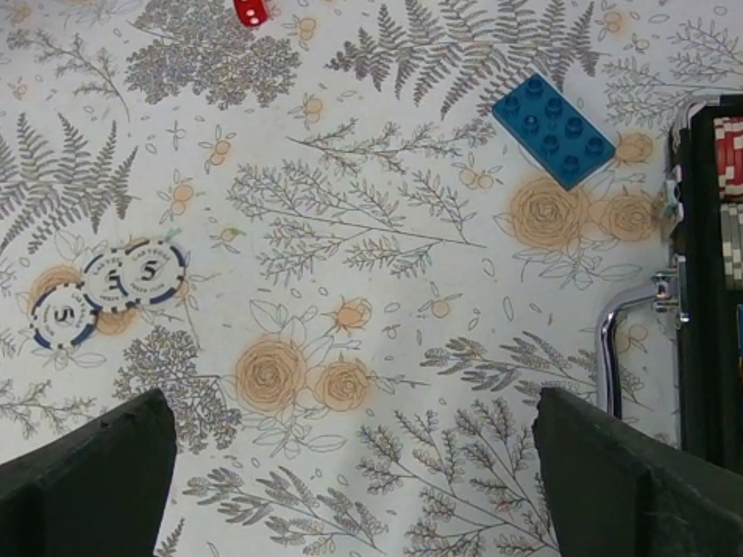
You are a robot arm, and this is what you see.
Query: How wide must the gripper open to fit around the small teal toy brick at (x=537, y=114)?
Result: around 3.3 cm
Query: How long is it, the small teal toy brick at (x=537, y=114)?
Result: around 6.3 cm
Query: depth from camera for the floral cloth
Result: around 36.5 cm
